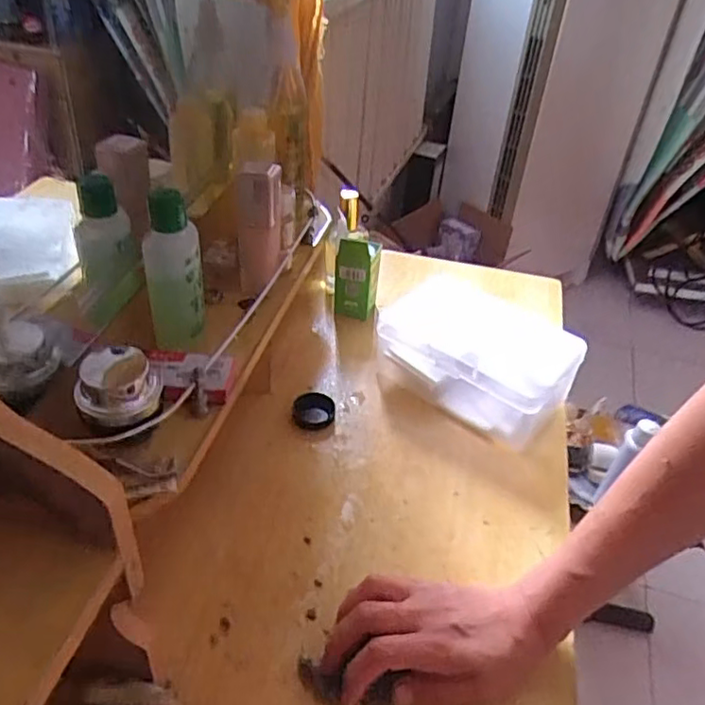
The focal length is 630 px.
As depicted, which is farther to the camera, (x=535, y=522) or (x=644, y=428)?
(x=644, y=428)

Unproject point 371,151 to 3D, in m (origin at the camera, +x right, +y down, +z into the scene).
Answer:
(0.042, -0.433, 1.360)

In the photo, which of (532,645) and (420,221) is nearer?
(532,645)

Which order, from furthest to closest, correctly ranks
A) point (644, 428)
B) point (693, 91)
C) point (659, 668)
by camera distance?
point (693, 91)
point (659, 668)
point (644, 428)

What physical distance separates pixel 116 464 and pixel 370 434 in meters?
0.253

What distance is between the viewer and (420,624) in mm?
397

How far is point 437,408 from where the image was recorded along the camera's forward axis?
1.993 feet

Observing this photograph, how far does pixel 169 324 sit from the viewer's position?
46.7 centimetres

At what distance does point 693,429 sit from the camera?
361 mm

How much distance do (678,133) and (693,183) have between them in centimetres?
17.1

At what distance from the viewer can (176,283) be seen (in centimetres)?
45.2

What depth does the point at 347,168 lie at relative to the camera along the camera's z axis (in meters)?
1.365

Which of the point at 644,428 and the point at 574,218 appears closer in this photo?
the point at 644,428

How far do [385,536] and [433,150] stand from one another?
4.725 ft

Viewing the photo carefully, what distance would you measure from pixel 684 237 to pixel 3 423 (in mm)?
1991

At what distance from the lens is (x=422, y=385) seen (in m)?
0.607

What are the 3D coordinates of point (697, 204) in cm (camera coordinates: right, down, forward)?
(98.1, -42.0, 179.3)

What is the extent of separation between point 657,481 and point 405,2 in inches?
47.19

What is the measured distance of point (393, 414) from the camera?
601 mm

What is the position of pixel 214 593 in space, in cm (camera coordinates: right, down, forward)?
(-9.6, 16.8, 43.8)

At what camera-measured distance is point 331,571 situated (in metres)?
0.467

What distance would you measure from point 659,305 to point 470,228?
62.0 cm

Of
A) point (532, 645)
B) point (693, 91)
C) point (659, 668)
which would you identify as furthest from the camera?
point (693, 91)
